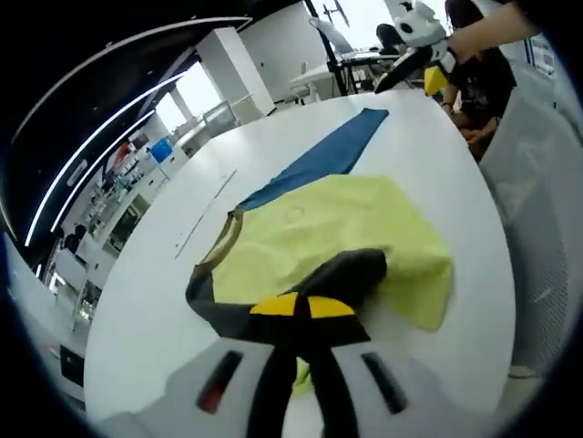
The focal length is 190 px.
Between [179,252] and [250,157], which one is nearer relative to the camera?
[179,252]

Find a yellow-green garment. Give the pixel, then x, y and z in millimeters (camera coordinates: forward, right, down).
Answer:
(346, 228), at (239, 59, 19)

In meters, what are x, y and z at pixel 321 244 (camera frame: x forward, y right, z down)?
(0.238, 0.027, 0.039)

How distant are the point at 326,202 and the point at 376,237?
0.099 metres

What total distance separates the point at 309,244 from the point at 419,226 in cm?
13.9

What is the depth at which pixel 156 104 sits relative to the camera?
14.950 ft

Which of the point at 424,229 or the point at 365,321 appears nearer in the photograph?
the point at 365,321

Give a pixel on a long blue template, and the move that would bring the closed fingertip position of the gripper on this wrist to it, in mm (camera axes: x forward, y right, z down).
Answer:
[328, 155], offset (255, 61, -169)

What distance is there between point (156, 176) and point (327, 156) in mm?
2284

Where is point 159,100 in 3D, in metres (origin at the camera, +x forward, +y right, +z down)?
(4.472, -4.884, -3.916)

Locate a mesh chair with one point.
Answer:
(547, 182)

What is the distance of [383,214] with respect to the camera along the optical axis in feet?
0.745

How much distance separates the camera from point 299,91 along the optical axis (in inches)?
108.06

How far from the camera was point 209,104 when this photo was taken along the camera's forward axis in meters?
4.491

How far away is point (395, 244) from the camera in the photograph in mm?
190

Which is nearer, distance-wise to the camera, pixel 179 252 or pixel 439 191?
pixel 439 191

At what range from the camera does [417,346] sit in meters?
0.120

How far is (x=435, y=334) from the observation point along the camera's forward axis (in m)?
0.118

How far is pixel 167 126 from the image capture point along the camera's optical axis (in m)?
5.188

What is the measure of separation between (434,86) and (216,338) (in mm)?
430

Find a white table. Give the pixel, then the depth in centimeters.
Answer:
(164, 301), 28.1 centimeters
